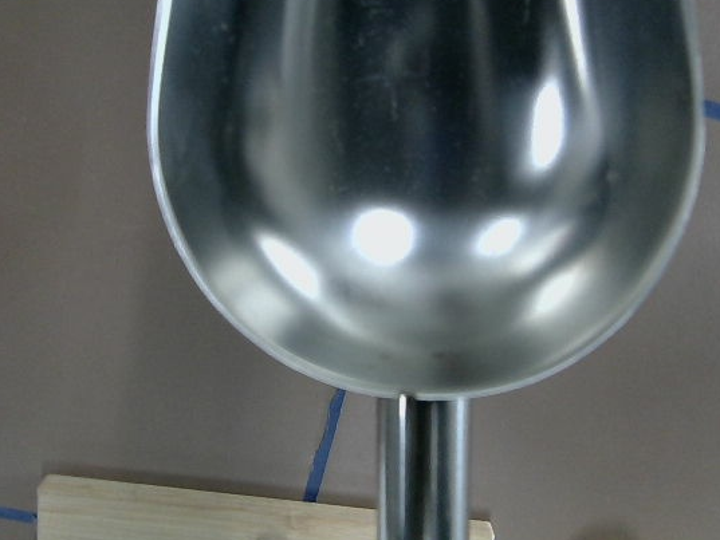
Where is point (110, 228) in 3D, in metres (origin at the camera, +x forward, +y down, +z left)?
(0.398, -0.027, 0.160)

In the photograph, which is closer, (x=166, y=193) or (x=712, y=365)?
(x=166, y=193)

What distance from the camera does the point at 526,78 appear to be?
0.14 metres

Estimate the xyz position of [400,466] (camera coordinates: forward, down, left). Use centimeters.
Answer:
(11.3, 3.6, -0.7)

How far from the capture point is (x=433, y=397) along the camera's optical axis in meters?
0.11

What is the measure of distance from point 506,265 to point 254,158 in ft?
0.20

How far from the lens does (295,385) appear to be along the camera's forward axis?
1.431ft

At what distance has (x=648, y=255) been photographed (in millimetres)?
137

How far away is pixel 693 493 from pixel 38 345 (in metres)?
0.49

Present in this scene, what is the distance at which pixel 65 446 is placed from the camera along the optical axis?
44.6 cm

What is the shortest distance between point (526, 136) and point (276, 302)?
0.07 meters

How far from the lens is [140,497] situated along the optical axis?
444 millimetres

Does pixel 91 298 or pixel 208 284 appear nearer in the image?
pixel 208 284

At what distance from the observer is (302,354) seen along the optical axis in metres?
0.12

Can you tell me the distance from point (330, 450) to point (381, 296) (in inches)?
13.44

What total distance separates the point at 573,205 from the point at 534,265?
1.7cm

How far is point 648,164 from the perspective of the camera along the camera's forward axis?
14.3 centimetres

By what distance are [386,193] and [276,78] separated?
0.118 feet

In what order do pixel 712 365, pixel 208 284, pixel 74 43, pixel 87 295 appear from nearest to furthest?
1. pixel 208 284
2. pixel 74 43
3. pixel 87 295
4. pixel 712 365

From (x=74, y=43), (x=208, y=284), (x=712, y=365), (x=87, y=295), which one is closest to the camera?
(x=208, y=284)

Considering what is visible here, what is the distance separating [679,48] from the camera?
0.15 meters

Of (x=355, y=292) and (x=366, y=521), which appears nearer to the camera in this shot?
(x=355, y=292)

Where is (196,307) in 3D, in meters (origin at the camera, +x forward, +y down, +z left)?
(0.416, 0.025, 0.110)
